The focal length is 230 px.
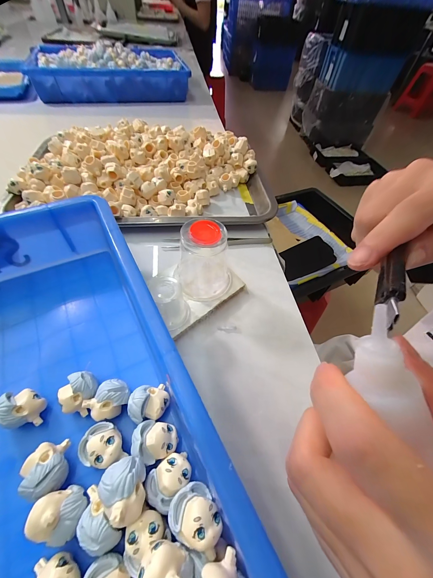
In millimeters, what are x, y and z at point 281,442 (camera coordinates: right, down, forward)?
(47, 111, 167)

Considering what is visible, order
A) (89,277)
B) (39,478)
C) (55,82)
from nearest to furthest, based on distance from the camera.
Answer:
1. (39,478)
2. (89,277)
3. (55,82)

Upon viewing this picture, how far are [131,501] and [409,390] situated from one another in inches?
5.41

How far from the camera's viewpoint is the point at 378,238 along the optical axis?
132 millimetres

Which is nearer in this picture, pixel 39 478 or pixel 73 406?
pixel 39 478

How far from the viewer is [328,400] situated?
89mm

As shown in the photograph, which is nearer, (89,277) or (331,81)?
(89,277)

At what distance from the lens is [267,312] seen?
0.779 ft

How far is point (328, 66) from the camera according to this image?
6.571 feet

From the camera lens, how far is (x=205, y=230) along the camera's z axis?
0.202 m

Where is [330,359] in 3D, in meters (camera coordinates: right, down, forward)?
(0.165, 0.103, 0.340)

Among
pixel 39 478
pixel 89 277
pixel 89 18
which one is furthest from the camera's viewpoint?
pixel 89 18

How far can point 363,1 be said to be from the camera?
5.143ft

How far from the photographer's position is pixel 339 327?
0.639m

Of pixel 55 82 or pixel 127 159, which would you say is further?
pixel 55 82

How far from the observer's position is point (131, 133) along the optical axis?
35.0 cm

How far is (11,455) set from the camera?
14.6 cm

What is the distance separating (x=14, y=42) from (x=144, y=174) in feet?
3.894

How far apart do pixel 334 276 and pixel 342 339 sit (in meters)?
0.187

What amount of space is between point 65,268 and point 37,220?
2.09 inches

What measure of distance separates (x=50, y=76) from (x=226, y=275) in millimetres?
620

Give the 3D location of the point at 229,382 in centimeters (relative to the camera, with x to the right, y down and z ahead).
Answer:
(1.0, 7.8, 19.1)

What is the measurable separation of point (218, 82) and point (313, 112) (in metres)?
0.908
